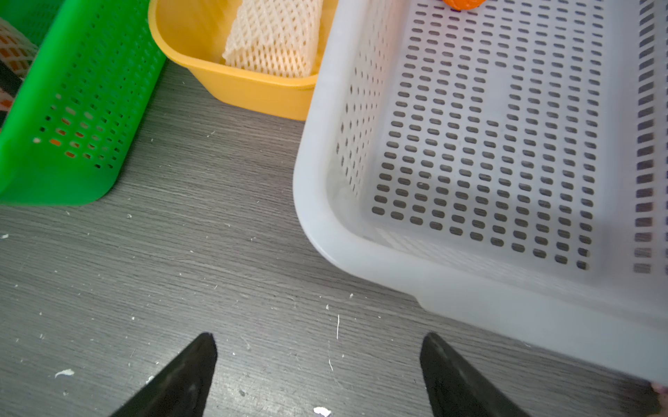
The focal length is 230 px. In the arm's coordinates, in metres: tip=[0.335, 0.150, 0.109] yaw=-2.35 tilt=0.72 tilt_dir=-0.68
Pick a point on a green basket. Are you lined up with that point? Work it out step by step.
Green basket: at (87, 89)
Going straight down, the gripper lands at: (333, 309)
Offset right in the picture: about -0.167 m
Offset up in the picture: about 0.142 m
Picture right, in the arm's axes = (cos(yaw), sin(yaw)) = (cos(-2.35), sin(-2.35)) = (-0.703, -0.711)
Picture up, in the arm's axes = (-sin(yaw), cos(yaw)) = (0.711, -0.703)
Move = offset right * picture right + offset up * picture up = -0.167 * (-0.703, -0.711) + 0.142 * (0.711, -0.703) = (0.218, 0.019) m
Target = tip + move = (0.335, 0.150) + (0.218, 0.019) = (0.553, 0.169) m
Length of the move = sqrt(0.218^2 + 0.019^2) = 0.219 m
Lined up (within 0.02 m)? 0.219 >= 0.02, so no
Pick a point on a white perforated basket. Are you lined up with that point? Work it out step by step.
White perforated basket: at (481, 178)
Going straight down, the gripper lands at: (333, 309)
Offset right in the picture: about 0.131 m
Offset up in the picture: about 0.102 m
Picture right, in the arm's axes = (cos(yaw), sin(yaw)) = (cos(-2.35), sin(-2.35)) = (-0.703, -0.711)
Picture up, in the arm's axes = (-sin(yaw), cos(yaw)) = (0.711, -0.703)
Move = offset right * picture right + offset up * picture up = 0.131 * (-0.703, -0.711) + 0.102 * (0.711, -0.703) = (-0.020, -0.165) m
Target = tip + move = (0.335, 0.150) + (-0.020, -0.165) = (0.315, -0.015) m
Length of the move = sqrt((-0.020)^2 + (-0.165)^2) = 0.166 m
Lined up (within 0.02 m)? 0.166 >= 0.02, so no
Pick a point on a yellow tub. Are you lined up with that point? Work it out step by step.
Yellow tub: at (191, 25)
Going straight down, the gripper lands at: (333, 309)
Offset right in the picture: about -0.120 m
Offset up in the picture: about 0.223 m
Picture right, in the arm's axes = (cos(yaw), sin(yaw)) = (cos(-2.35), sin(-2.35)) = (-0.703, -0.711)
Picture up, in the arm's axes = (-sin(yaw), cos(yaw)) = (0.711, -0.703)
Move = offset right * picture right + offset up * picture up = -0.120 * (-0.703, -0.711) + 0.223 * (0.711, -0.703) = (0.243, -0.071) m
Target = tip + move = (0.335, 0.150) + (0.243, -0.071) = (0.578, 0.079) m
Length of the move = sqrt(0.243^2 + (-0.071)^2) = 0.253 m
Lined up (within 0.02 m)? 0.253 >= 0.02, so no
